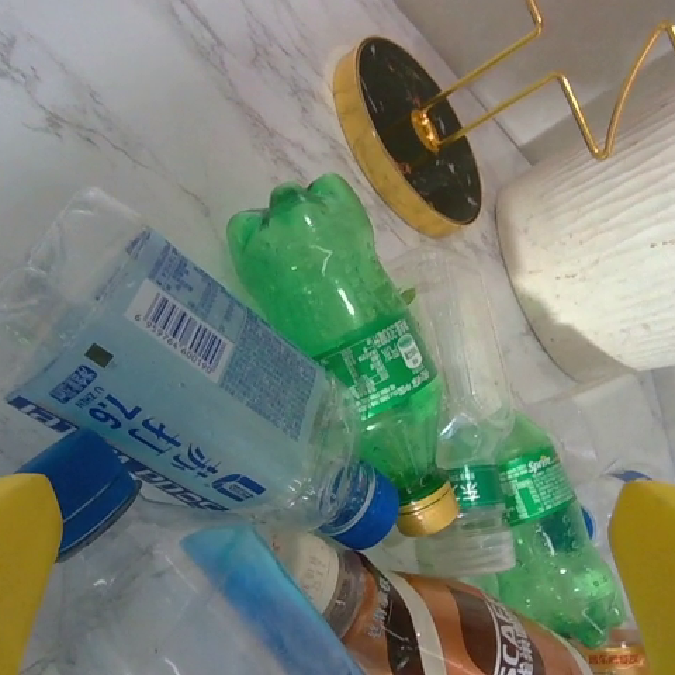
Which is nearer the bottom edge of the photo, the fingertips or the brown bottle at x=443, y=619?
The brown bottle at x=443, y=619 is nearer the bottom of the photo than the fingertips.
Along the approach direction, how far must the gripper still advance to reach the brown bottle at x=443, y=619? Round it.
Roughly 6cm.
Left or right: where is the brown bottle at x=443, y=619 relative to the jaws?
Looks like right.
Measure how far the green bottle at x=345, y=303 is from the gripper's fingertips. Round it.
13cm in a straight line.
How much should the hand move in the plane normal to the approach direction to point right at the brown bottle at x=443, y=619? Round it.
Shift 4cm to the right and 13cm down.
